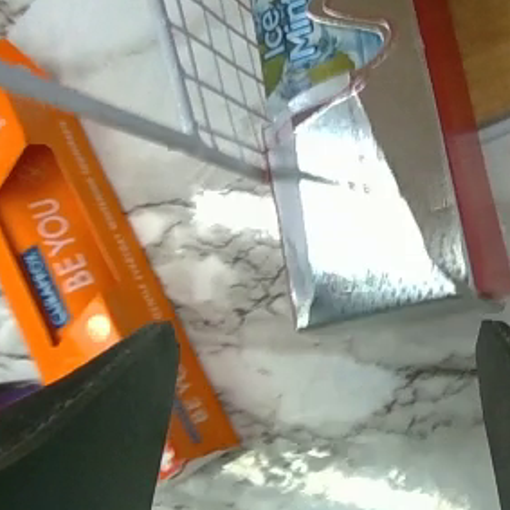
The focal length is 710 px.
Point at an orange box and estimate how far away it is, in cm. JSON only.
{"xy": [78, 278], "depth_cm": 24.2}
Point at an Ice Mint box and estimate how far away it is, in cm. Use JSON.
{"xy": [386, 206], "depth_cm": 17.0}
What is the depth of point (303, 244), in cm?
17.7
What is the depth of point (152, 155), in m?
0.264
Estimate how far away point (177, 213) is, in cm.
25.9
